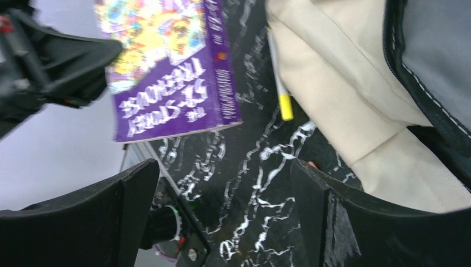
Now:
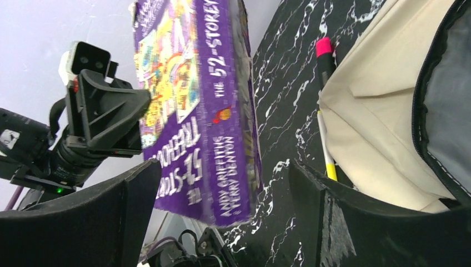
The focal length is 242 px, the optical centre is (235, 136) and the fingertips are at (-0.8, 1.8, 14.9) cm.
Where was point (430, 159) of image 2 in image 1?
[405, 74]
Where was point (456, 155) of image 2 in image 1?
[440, 65]
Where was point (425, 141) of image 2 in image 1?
[401, 48]
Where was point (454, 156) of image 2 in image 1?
[438, 67]
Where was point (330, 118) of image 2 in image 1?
[281, 34]
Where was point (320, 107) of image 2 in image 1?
[268, 20]
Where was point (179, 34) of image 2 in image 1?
out of view
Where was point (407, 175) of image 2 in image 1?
[372, 100]
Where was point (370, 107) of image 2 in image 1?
[328, 11]
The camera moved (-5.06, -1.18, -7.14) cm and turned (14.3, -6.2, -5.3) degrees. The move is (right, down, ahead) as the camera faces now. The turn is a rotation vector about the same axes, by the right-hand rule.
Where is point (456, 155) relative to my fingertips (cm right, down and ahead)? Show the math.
Same point in image 1: (440, 65)
Lens distortion: small
With the camera's turn undone = (440, 65) rotated by (-14.3, 6.2, 5.3) degrees = (485, 145)
Parallax in x = 485 - 456 = 29 px
Pixels from centre = 485 - 235 = 250 px
Depth = (focal length × move right - pixels from centre × move ahead) / parallax = (242 × (-5.06) - 250 × (-7.14)) / 29 = (-1224.52 - (-1785)) / 29 = 560.48 / 29 = 19.3 cm
Right of the camera ≈ 17.9 cm
Down from the camera ≈ 1.6 cm
Offset = (right, down, depth) - fingertips = (17.9, 1.6, 19.3) - (-0.8, 1.8, 14.9) = (18.7, -0.2, 4.4) cm
Between the fingers? no
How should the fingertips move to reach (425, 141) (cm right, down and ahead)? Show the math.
Same point in image 1: (401, 48)
Lens distortion: small
With the camera's turn undone = (401, 48) rotated by (-14.3, 6.2, 5.3) degrees = (438, 124)
Parallax in y = 124 - 141 = -17 px
Pixels from centre = 124 - 136 = -12 px
Depth = (focal length × move down - pixels from centre × move ahead) / parallax = (242 × (-1.18) - (-12) × (-7.14)) / (-17) = (-285.56 - 85.68) / (-17) = -371.24 / (-17) = 21.8 cm
Right of the camera ≈ 17.4 cm
Down from the camera ≈ 0.5 cm
Offset = (right, down, depth) - fingertips = (17.4, 0.5, 21.8) - (-0.8, 1.8, 14.9) = (18.2, -1.3, 6.9) cm
Between the fingers? no
